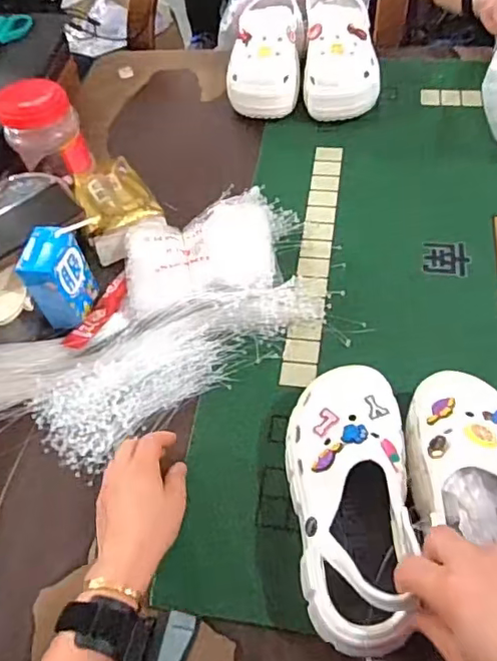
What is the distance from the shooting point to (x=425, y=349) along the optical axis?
64.4 centimetres

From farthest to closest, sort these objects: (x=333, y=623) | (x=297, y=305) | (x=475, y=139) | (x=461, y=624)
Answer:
(x=475, y=139) > (x=297, y=305) > (x=333, y=623) > (x=461, y=624)

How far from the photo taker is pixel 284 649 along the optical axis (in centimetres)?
46.7

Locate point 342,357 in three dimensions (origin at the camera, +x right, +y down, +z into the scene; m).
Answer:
(0.106, 0.030, 0.634)

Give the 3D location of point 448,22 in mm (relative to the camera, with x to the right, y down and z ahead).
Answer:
(396, -611, 1110)

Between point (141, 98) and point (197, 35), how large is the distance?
68.7 cm

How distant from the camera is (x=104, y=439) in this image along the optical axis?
1.921 feet

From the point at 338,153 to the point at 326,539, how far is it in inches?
22.46

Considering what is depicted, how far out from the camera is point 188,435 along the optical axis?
0.585 metres

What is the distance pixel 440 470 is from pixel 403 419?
10.2 centimetres

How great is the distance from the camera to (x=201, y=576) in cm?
49.9

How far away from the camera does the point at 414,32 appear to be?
119.4 cm

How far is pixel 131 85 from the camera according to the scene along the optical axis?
3.185ft

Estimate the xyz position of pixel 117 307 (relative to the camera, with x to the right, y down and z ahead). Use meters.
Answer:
(-0.153, -0.026, 0.669)

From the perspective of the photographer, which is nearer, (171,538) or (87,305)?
(171,538)

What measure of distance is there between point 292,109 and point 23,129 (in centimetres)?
38.2

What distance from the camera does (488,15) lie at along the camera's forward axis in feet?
2.862

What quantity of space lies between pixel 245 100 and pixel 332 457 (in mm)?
597

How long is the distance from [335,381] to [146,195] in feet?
1.210

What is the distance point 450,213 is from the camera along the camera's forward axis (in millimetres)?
739

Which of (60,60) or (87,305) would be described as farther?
(60,60)

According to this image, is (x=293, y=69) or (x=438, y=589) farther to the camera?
(x=293, y=69)

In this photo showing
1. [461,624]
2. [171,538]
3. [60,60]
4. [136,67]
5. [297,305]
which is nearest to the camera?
[461,624]
